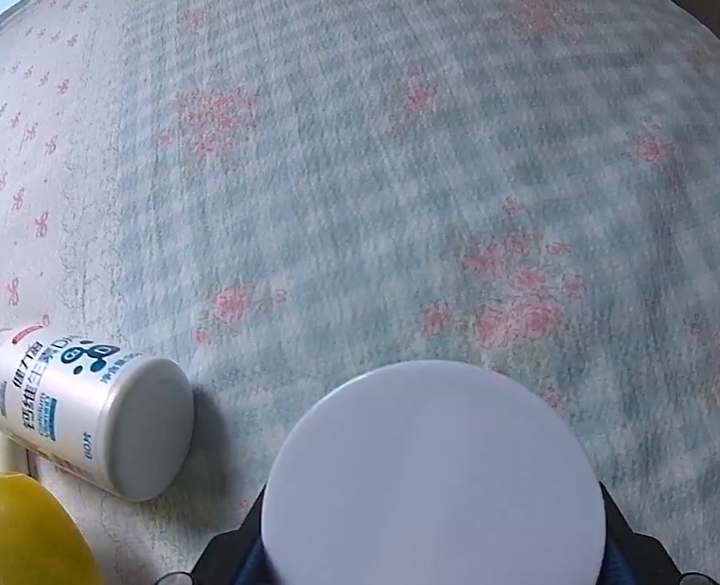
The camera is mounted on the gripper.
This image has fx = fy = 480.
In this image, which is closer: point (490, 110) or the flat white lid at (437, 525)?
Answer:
flat white lid at (437, 525)
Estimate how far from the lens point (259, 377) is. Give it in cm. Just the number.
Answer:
16.5
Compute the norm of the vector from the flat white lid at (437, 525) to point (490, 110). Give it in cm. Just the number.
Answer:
16.2
